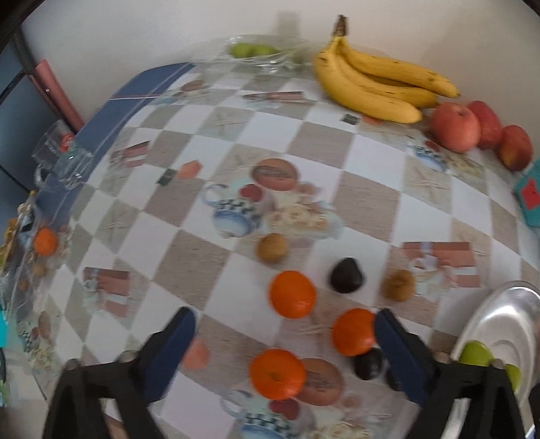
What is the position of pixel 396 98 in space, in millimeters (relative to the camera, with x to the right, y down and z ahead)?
(164, -168, 241)

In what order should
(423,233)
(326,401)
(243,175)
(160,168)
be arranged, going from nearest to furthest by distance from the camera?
(326,401) → (423,233) → (243,175) → (160,168)

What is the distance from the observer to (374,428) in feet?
0.37

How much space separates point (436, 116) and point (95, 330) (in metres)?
0.49

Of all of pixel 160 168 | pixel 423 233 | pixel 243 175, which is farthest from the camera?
pixel 160 168

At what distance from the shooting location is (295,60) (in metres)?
0.30

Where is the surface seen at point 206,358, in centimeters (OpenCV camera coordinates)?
(-5.6, 11.6, 16.1)

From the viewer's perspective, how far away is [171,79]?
408mm

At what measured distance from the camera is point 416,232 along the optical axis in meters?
0.19

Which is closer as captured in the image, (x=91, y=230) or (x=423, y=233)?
(x=423, y=233)

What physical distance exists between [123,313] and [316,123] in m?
0.31

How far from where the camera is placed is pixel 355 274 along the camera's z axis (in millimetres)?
160

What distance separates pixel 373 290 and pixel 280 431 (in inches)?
5.73

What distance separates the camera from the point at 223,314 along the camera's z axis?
0.18m

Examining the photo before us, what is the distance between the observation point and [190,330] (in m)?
0.10

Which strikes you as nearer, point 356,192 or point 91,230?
point 356,192

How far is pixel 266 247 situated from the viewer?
0.18 m

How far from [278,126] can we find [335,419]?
31.4 cm

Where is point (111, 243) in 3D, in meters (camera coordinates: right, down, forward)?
(-0.195, 0.023, 0.229)

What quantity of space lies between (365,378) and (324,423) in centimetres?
5.3

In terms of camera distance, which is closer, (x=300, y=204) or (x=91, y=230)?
(x=300, y=204)

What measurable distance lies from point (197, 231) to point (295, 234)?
0.10 m

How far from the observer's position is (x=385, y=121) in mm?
260
